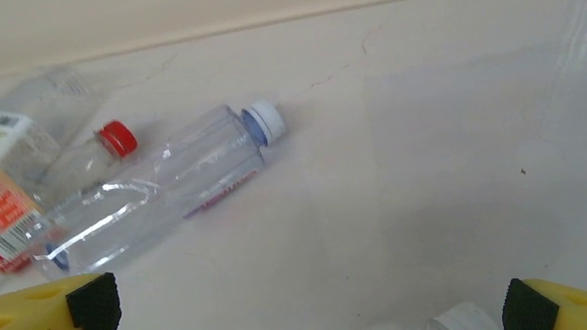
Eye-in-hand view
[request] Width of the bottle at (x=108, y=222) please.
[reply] roughly 5.0 centimeters
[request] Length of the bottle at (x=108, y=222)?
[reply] 20.4 centimeters, roughly.
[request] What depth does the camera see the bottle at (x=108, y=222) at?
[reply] 25.1 centimeters.
